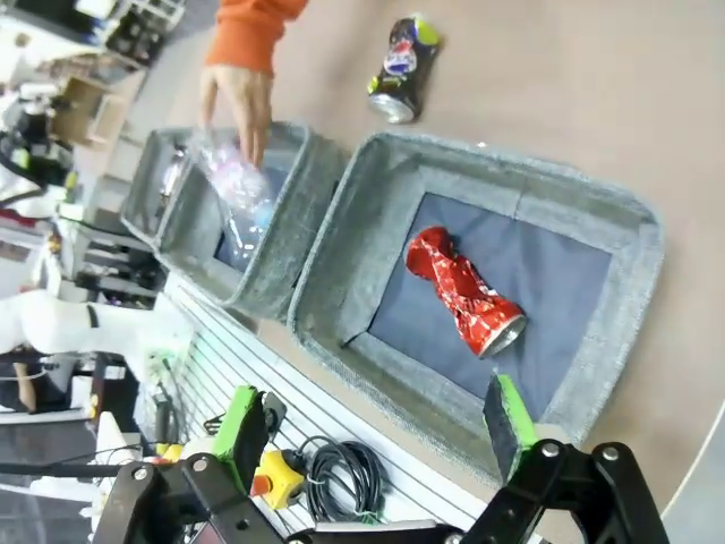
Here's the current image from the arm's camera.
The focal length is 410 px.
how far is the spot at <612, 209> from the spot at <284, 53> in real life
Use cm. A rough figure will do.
around 61 cm
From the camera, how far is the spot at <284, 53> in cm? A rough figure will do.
around 65 cm
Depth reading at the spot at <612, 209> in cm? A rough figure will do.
around 27 cm
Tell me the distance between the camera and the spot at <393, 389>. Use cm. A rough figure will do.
around 37 cm
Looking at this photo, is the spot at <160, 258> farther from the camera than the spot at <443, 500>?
yes
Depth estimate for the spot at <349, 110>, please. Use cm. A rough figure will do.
around 52 cm
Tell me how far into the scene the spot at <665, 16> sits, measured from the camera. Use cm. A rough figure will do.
around 27 cm
